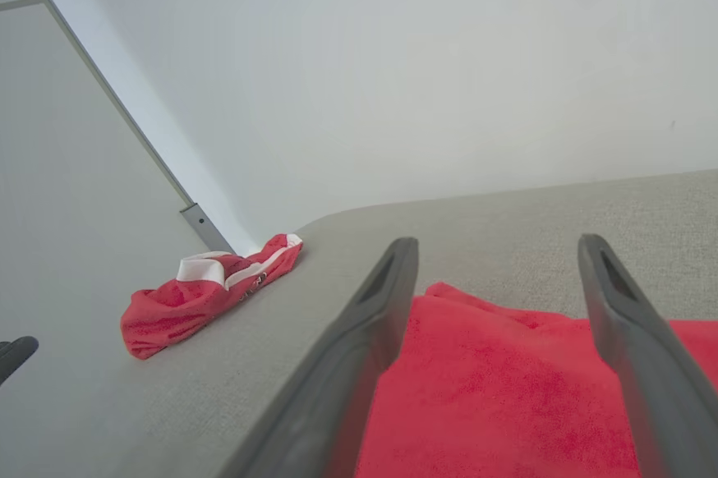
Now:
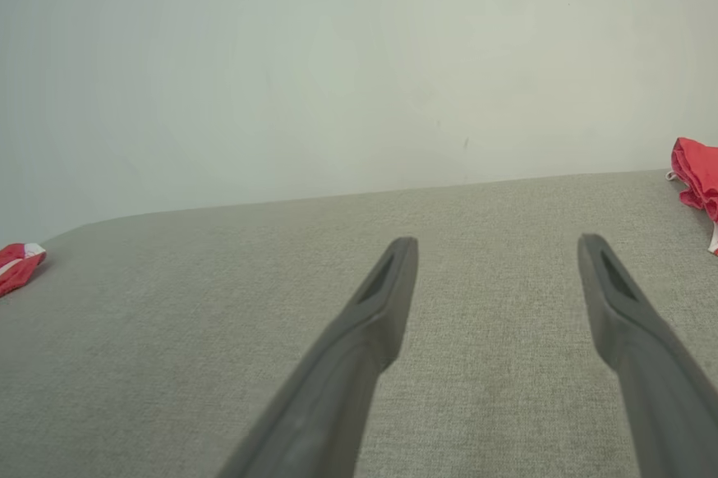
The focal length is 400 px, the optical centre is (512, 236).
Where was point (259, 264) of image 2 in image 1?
[485, 264]
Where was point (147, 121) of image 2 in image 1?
[369, 123]
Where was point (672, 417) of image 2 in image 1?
on the gripper
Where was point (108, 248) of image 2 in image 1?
[350, 240]
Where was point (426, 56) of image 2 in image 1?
[635, 25]
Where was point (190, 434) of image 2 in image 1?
hidden
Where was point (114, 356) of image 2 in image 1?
hidden
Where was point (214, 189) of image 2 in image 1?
[421, 182]
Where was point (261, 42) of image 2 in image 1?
[464, 37]
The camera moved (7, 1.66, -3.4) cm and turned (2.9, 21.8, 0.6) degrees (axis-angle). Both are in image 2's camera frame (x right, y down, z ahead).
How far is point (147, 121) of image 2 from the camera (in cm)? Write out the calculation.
In image 1: (369, 123)
Lens distortion: too large to triangulate
Estimated depth ≈ 61.2 cm
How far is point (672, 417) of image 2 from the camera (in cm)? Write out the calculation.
In image 1: it moves with the camera, so can't triangulate
Estimated depth ≈ 6.3 cm
